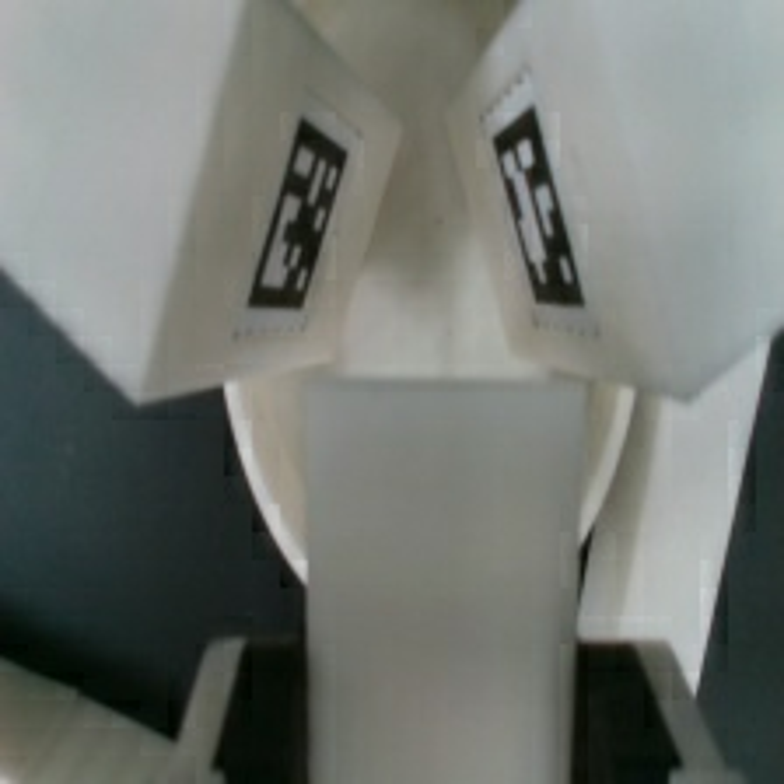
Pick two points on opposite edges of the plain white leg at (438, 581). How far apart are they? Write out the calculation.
Real size ≈ 3.6 cm
Edge pixels: (309, 581), (575, 581)
Apparent size = 575 - 309 = 266 px
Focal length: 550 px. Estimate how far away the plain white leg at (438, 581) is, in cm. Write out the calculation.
Distance = focal length * real size / apparent size = 550 * 3.6 / 266 = 7.4 cm
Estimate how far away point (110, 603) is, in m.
0.181
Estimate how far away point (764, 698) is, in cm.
16.4
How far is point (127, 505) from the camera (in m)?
0.176
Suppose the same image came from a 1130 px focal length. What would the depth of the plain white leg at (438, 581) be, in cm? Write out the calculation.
Distance = focal length * real size / apparent size = 1130 * 3.6 / 266 = 15.3 cm
